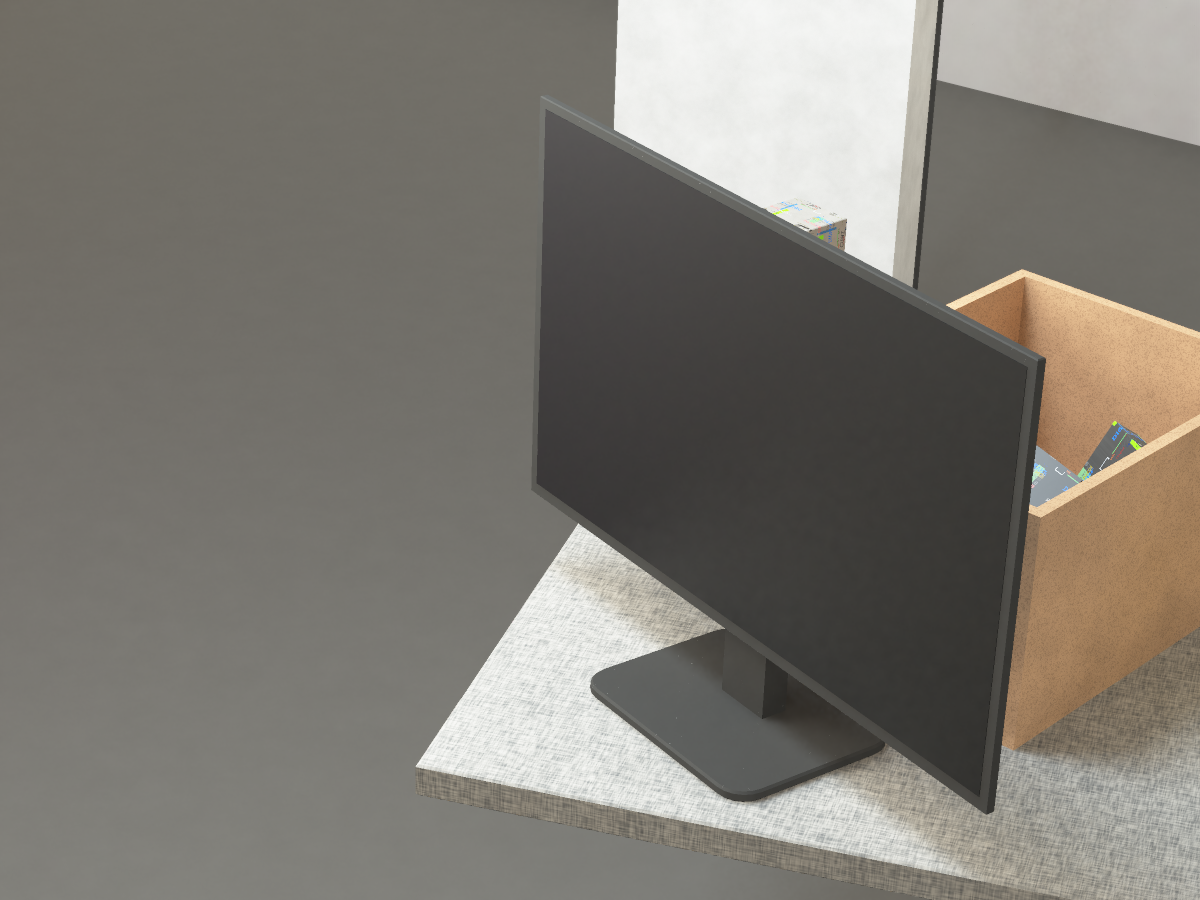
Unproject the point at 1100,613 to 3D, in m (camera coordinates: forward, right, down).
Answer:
(2.353, 0.421, 0.138)

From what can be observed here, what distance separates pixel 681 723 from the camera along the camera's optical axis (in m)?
2.321

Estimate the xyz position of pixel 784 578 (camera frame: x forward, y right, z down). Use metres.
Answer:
(2.237, 0.148, 0.103)

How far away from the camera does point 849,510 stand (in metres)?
2.143

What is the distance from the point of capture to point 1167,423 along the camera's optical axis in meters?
2.587

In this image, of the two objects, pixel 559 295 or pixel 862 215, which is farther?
pixel 862 215

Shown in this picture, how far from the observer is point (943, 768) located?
2.124m

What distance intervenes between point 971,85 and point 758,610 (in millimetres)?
3908

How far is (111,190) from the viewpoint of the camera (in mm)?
5354

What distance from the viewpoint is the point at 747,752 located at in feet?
7.499

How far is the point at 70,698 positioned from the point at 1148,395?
1.726 meters

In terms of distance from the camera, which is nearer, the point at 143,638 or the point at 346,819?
the point at 346,819

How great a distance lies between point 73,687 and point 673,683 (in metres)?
1.604

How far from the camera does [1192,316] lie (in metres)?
4.987

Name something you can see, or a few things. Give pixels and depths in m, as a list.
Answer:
- monitor (779, 473): 2.207 m

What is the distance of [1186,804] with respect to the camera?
2256mm

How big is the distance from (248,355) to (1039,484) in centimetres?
249.4

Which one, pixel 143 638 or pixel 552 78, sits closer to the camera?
pixel 143 638
